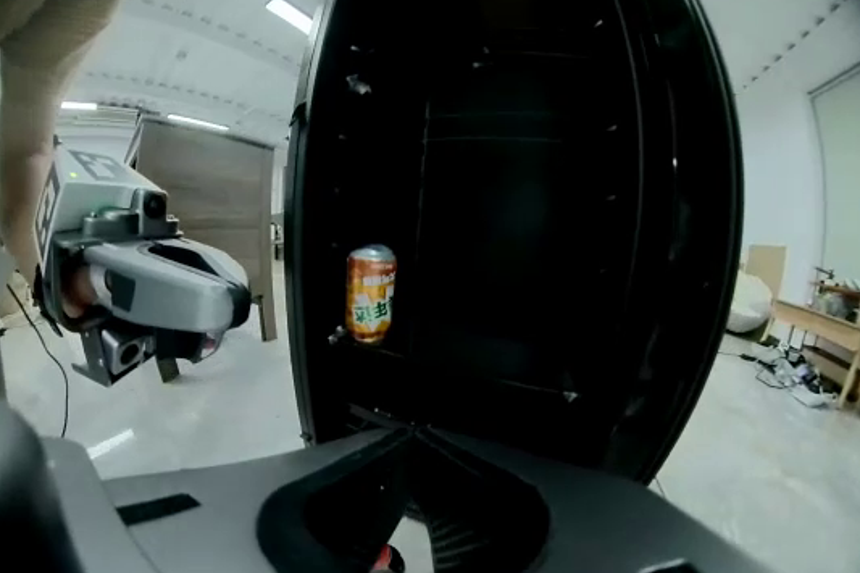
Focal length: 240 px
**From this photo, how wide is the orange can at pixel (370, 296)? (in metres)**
0.059 metres

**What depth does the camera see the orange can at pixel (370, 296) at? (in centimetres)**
28.5 centimetres

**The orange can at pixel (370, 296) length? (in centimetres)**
12.4 centimetres

